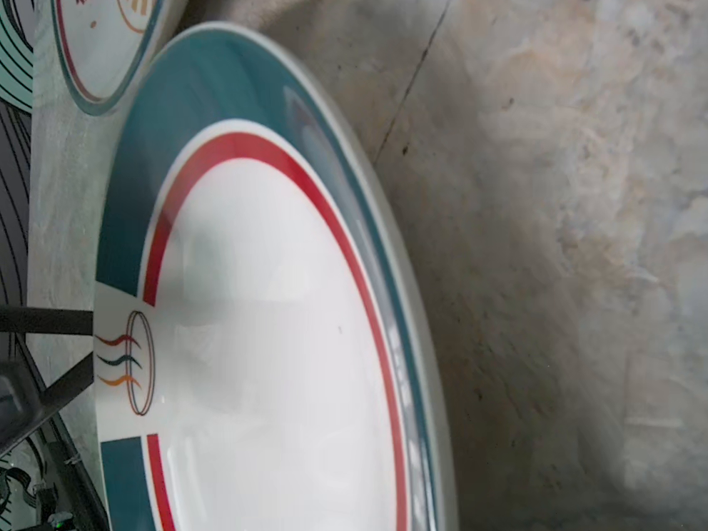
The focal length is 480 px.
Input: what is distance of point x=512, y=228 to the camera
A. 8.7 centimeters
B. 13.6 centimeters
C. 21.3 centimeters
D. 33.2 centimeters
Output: A
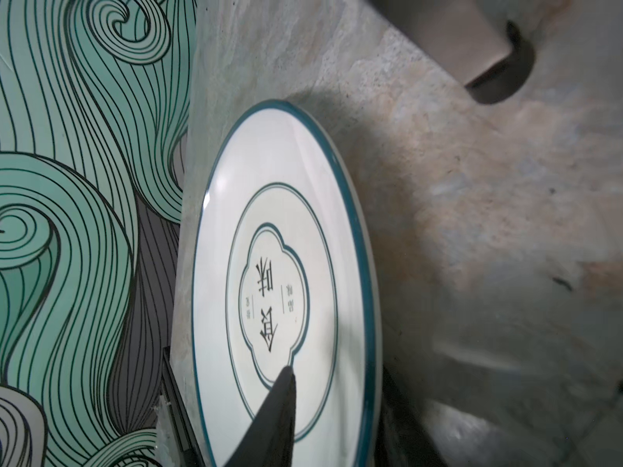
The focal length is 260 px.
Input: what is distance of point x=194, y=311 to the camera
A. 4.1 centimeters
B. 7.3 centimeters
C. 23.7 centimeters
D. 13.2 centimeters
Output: C
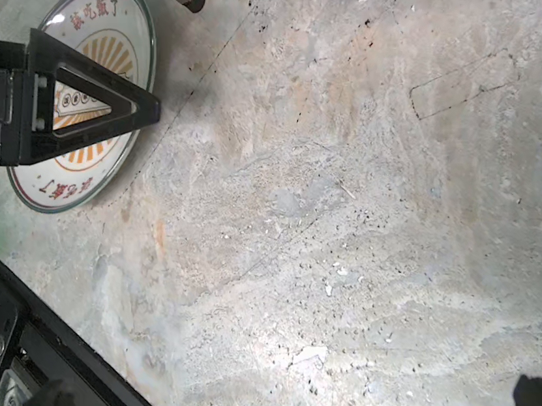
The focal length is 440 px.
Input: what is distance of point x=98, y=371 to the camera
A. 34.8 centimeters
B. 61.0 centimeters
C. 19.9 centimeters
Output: A
